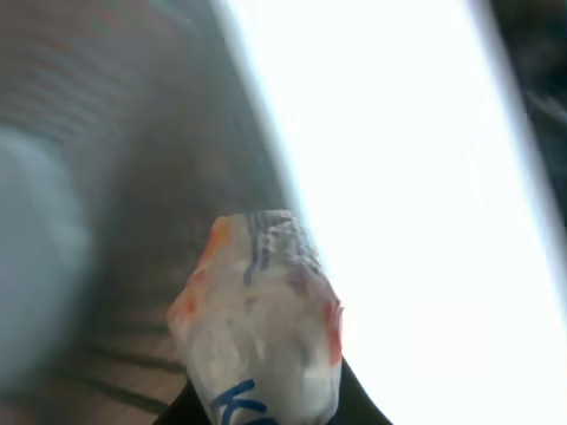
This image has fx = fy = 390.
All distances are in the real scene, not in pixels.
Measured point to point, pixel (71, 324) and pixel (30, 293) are 0.048 meters apart.
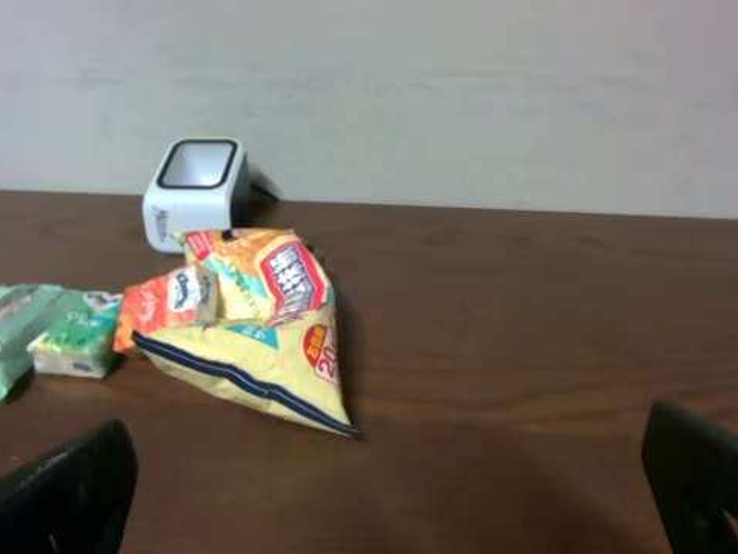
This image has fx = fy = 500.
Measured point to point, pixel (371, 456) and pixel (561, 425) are 0.123 meters apart.
